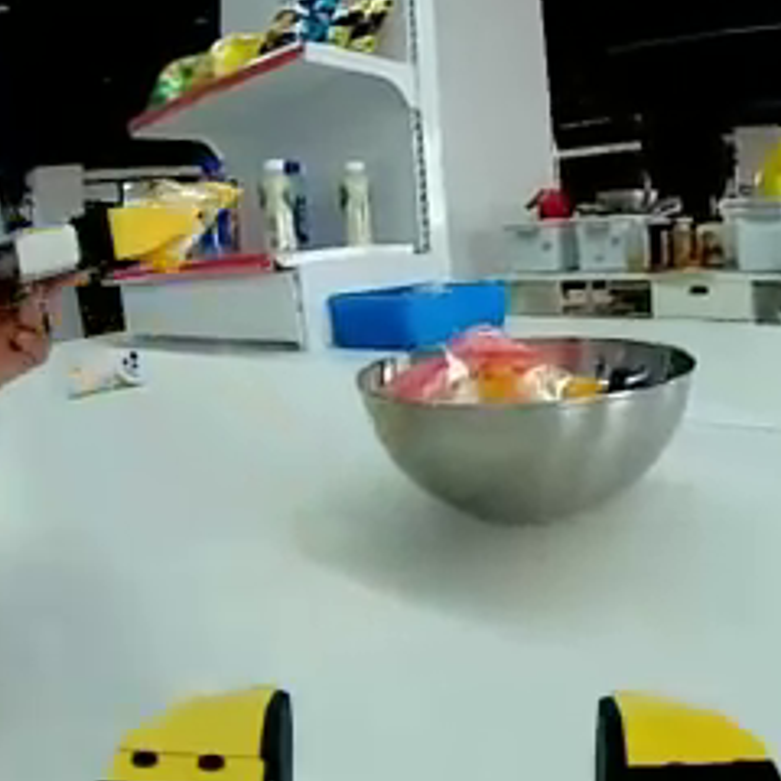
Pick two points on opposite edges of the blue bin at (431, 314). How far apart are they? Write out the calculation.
Actual span ≈ 31.3 cm
Edges: (331, 326), (506, 309)
Span in the image = √((506 − 331)² + (326 − 309)²) = 176 px
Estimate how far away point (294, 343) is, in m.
1.162
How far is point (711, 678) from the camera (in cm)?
23.1
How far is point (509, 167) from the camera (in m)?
3.485
